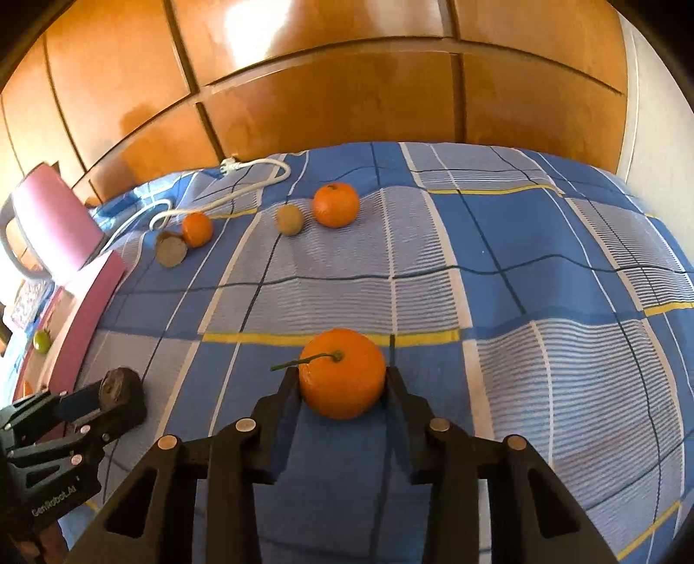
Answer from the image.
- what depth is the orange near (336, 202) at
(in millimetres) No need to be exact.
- 196 millimeters
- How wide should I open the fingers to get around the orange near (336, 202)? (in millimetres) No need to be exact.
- 37 millimeters
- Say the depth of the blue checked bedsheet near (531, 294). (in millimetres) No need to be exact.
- 129 millimeters
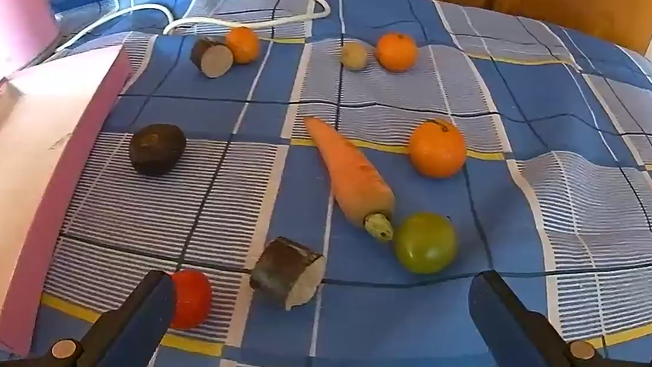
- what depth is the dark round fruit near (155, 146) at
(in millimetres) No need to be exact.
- 225 millimeters
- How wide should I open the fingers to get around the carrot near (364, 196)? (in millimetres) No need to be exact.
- 27 millimeters
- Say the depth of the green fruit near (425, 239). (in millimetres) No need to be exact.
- 171 millimeters
